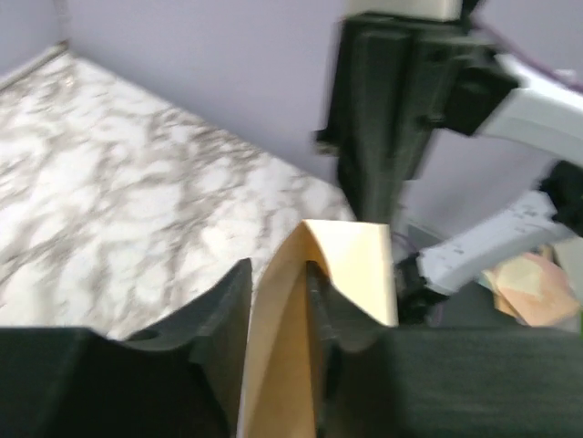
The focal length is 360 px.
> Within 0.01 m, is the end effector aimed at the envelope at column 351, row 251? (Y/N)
N.
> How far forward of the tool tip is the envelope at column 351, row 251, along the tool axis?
0.019 m.
